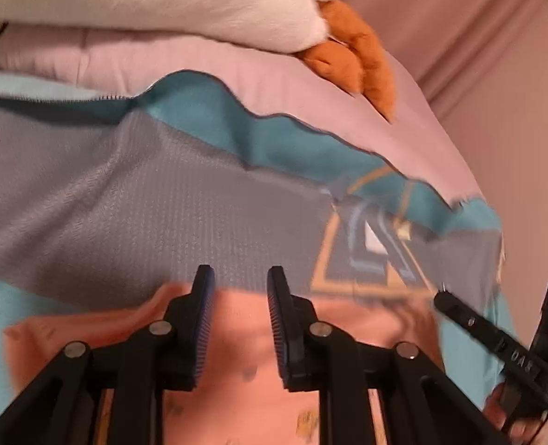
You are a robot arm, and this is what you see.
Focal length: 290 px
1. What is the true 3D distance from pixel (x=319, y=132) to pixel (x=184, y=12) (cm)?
It comes to 15.2 centimeters.
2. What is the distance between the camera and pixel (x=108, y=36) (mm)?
Close to 175 millimeters.
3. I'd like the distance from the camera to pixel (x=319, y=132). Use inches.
About 9.3 inches.
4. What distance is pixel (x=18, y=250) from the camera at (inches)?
4.4 inches.
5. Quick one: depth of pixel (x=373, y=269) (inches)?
11.7 inches.
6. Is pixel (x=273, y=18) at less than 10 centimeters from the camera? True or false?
False.
